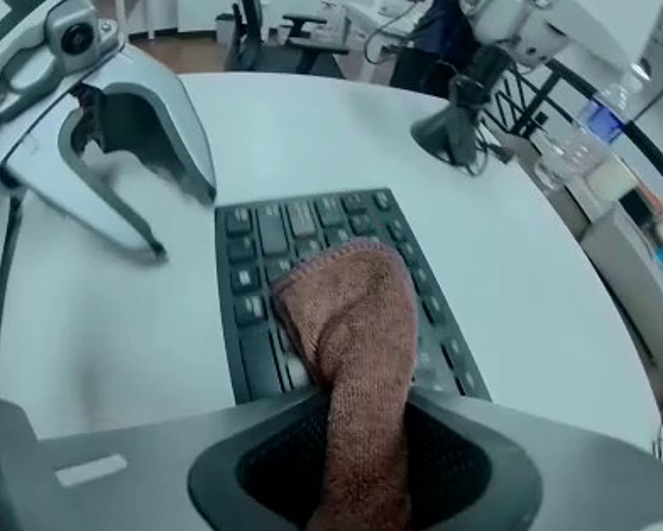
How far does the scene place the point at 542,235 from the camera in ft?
0.797

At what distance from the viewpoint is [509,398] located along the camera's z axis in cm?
14.1

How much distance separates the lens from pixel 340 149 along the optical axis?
9.60 inches

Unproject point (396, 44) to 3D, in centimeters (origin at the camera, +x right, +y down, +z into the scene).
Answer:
(24.2, -91.8, 83.7)

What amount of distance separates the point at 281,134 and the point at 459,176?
20.2 cm

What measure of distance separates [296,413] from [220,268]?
0.305ft

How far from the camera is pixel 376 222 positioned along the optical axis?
17.2 cm

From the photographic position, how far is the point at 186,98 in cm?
13.7

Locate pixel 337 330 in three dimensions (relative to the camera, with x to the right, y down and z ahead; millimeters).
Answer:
(2, 28, 107)

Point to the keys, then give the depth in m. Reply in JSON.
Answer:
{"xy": [261, 296], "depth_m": 0.134}

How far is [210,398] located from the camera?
12.1 cm

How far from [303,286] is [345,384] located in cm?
4.8

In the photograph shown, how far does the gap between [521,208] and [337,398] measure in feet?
1.028

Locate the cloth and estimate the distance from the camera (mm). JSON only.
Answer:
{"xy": [354, 342], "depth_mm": 101}

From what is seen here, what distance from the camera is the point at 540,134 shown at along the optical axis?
40.8 cm

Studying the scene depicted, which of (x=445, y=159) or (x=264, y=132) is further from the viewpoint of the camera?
(x=445, y=159)

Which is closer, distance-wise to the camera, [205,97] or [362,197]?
[362,197]

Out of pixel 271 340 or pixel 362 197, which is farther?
pixel 362 197

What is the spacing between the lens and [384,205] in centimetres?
17.8
